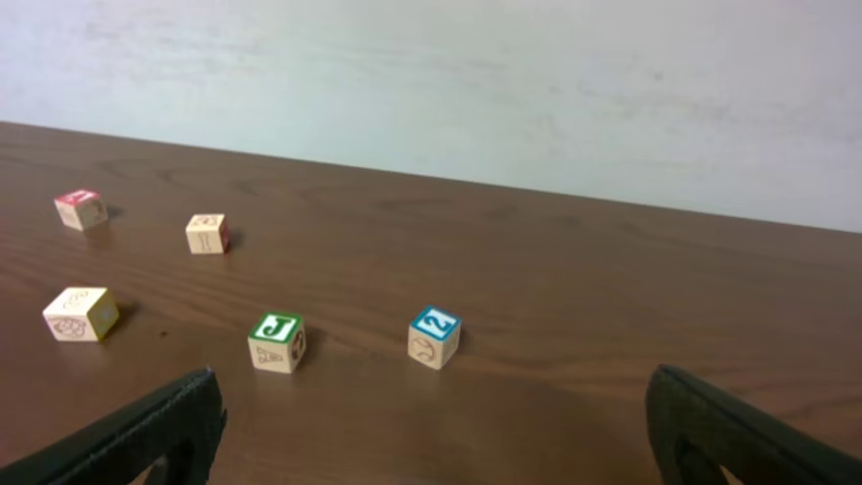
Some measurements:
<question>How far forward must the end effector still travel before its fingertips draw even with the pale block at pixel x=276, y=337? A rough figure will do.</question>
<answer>7 in ahead.</answer>
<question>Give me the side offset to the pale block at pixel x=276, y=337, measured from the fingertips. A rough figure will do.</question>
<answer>4 in to the left, more or less.</answer>
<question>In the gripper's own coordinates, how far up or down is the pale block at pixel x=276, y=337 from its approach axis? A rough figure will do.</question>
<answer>Shift 5 in down.</answer>
